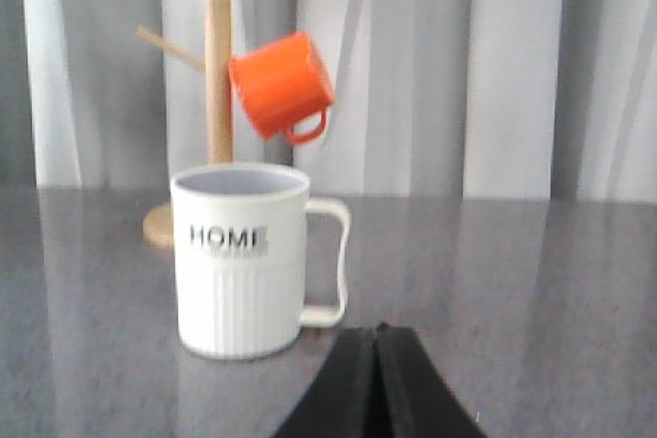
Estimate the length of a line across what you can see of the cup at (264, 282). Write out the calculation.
True size ≈ 12.3 cm
Edge pixels: (258, 163), (268, 353)
Size in the image = √((268 − 258)² + (353 − 163)²) = 190 px
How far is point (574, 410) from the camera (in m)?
0.39
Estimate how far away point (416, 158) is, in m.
0.78
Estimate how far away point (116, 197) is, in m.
0.73
